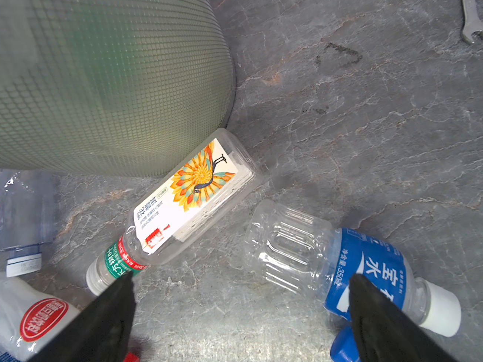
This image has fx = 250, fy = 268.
Is pulling the sunflower-label bottle at (189,197) to the left in the photo a way to move it away from the blue-label bottle at (343,262)? yes
In the camera image, which one lacks the other on its right side: the blue-label bottle at (343,262) or the sunflower-label bottle at (189,197)? the blue-label bottle
